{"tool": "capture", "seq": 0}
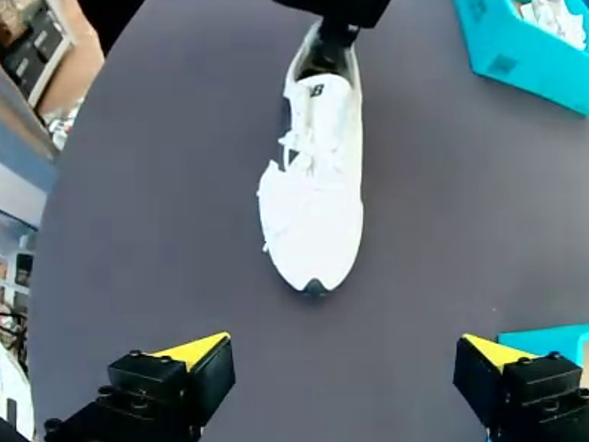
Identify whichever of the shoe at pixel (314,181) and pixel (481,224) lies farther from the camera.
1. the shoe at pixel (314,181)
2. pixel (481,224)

2. pixel (481,224)

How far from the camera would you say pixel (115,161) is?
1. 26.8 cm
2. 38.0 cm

2. 38.0 cm

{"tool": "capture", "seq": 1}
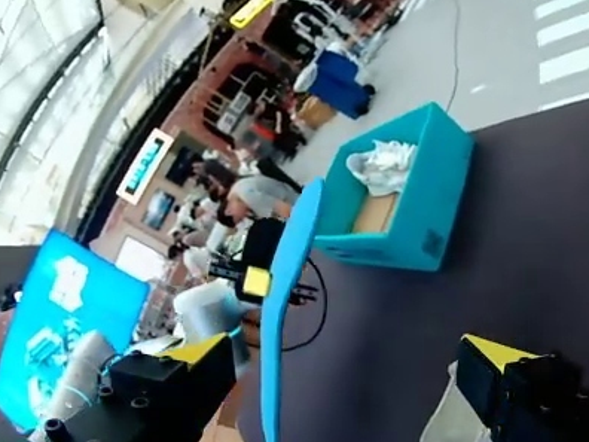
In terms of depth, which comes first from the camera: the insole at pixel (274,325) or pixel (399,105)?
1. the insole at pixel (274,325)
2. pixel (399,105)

1. the insole at pixel (274,325)

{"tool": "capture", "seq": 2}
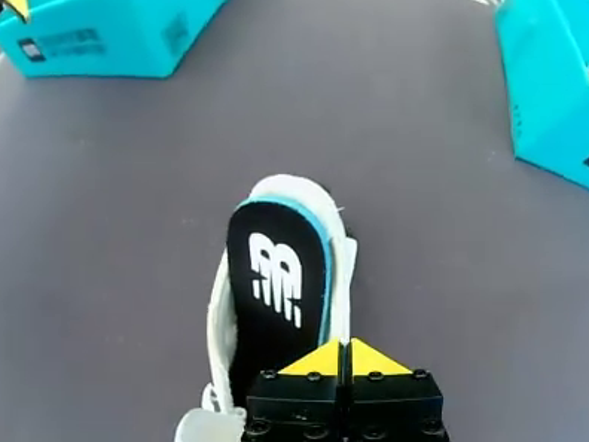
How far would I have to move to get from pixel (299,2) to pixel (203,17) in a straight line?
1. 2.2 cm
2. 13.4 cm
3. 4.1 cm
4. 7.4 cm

2. 13.4 cm

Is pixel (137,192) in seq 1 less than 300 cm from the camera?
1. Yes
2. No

2. No

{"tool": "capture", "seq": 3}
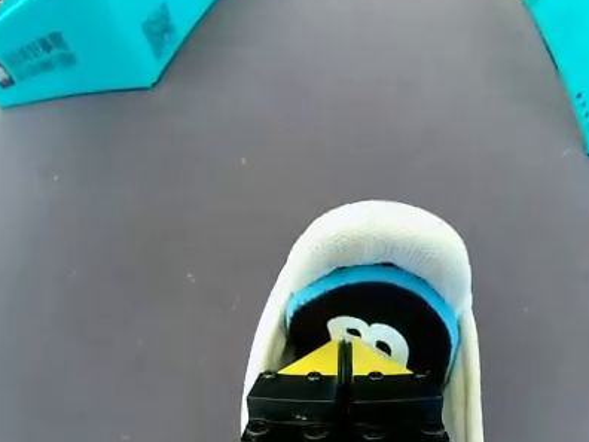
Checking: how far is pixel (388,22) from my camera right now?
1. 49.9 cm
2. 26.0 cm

2. 26.0 cm

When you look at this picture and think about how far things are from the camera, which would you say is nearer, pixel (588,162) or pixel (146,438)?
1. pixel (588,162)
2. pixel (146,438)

2. pixel (146,438)

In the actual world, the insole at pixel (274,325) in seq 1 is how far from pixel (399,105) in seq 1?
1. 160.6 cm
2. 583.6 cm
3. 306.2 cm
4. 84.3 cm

3. 306.2 cm

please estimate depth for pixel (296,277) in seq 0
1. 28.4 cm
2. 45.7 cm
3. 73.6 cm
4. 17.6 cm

1. 28.4 cm

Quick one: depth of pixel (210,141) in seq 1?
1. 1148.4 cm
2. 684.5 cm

2. 684.5 cm

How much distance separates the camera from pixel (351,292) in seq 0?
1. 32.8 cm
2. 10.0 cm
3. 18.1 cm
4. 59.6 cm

1. 32.8 cm

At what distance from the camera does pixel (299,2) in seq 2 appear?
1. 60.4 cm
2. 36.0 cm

2. 36.0 cm

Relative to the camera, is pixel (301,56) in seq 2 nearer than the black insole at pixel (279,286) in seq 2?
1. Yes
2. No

2. No

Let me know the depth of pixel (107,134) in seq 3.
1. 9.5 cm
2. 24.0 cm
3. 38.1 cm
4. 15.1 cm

2. 24.0 cm

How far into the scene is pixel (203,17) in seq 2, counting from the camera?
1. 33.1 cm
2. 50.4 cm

1. 33.1 cm

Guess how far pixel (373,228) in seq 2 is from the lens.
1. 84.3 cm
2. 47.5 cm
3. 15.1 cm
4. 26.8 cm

4. 26.8 cm

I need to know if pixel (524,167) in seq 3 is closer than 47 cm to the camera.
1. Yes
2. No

1. Yes

